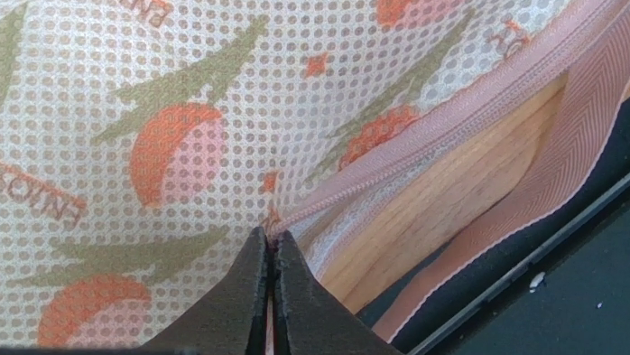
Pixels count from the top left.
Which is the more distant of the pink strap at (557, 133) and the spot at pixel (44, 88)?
The pink strap at (557, 133) sits farther back.

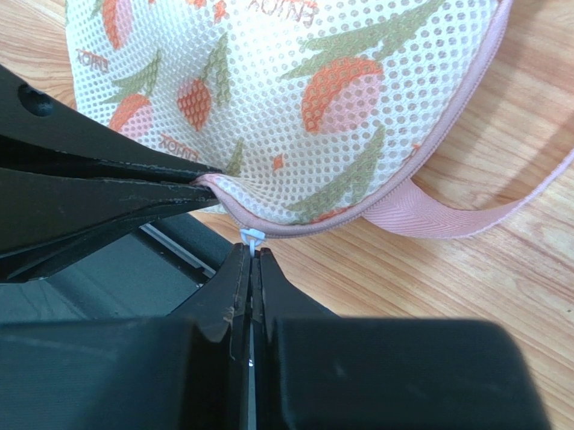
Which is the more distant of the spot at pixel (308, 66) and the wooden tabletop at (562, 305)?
The wooden tabletop at (562, 305) sits farther back.

